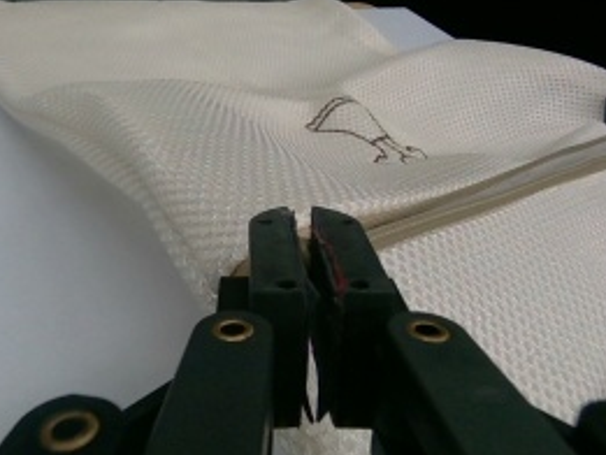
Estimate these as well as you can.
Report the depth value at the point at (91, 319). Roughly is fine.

It's roughly 0.21 m from the lens.

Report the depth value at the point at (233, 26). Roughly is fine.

It's roughly 0.50 m from the lens.

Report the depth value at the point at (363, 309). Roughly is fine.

It's roughly 0.08 m from the lens.

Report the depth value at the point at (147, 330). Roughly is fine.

It's roughly 0.22 m from the lens.

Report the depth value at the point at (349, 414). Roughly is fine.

It's roughly 0.08 m from the lens.

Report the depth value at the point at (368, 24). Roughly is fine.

It's roughly 0.59 m from the lens.

